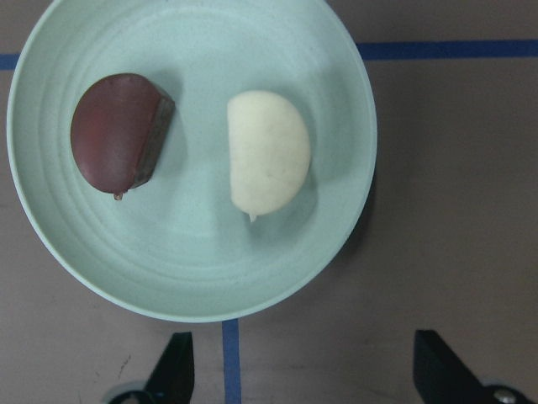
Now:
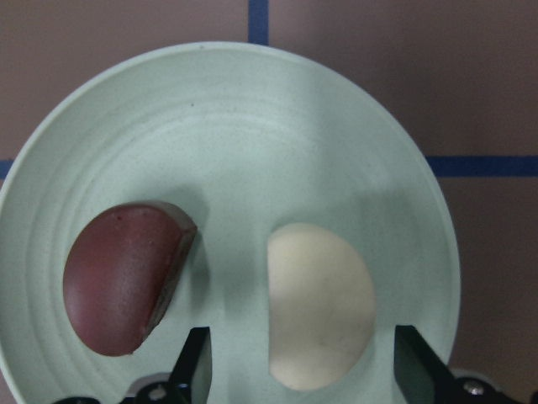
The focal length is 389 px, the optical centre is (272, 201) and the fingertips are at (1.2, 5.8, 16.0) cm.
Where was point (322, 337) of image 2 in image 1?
[268, 170]
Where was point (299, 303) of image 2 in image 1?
[251, 146]
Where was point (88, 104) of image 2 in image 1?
out of view
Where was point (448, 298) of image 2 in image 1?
[368, 148]
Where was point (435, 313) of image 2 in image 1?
[360, 162]
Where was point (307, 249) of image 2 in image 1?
[256, 105]
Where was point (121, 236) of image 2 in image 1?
[113, 96]
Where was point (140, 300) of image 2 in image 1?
[131, 147]
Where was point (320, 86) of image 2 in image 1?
out of view
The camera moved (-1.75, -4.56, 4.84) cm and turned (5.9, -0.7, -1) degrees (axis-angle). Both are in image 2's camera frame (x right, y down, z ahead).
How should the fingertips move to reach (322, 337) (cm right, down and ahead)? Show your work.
Match in image 1: (268, 170)
Lens distortion: small
Corrected for the turn = (268, 170) rotated by (-5.9, 0.7, 1) degrees = (273, 210)
Parallax in y = 210 - 337 = -127 px
Pixels from centre = 210 - 201 = 9 px
Depth = (focal length * move down - pixels from centre * move ahead) / parallax = (389 * (-4.56) - 9 * 4.84) / (-127) = (-1773.84 - 43.56) / (-127) = -1817.4 / (-127) = 14.3 cm
Right of the camera = (x - centre x) * depth / focal length = (322 - 272) * 14.3 / 389 = 1.8 cm
Down from the camera = (y - centre y) * depth / focal length = (337 - 201) * 14.3 / 389 = 5.0 cm
From the fingertips = (right, down, depth) - fingertips = (1.8, 5.0, 14.3) - (1.2, 5.8, 16.0) = (0.6, -0.8, -1.7) cm
If I closed now, would that point be between the fingertips? maybe
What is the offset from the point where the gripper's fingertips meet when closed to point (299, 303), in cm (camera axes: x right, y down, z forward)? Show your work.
Match in image 1: (251, 146)
Lens distortion: small
Corrected for the turn = (251, 146) rotated by (-5.9, 0.7, 1) degrees = (257, 186)
Parallax in y = 186 - 303 = -117 px
Pixels from centre = 186 - 201 = -15 px
Depth = (focal length * move down - pixels from centre * move ahead) / parallax = (389 * (-4.56) - (-15) * 4.84) / (-117) = (-1773.84 - (-72.6)) / (-117) = -1701.24 / (-117) = 14.5 cm
Right of the camera = (x - centre x) * depth / focal length = (299 - 272) * 14.5 / 389 = 1.0 cm
Down from the camera = (y - centre y) * depth / focal length = (303 - 201) * 14.5 / 389 = 3.8 cm
From the fingertips = (right, down, depth) - fingertips = (1.0, 3.8, 14.5) - (1.2, 5.8, 16.0) = (-0.2, -2.0, -1.5) cm
If I closed now, would that point be between the fingertips? no
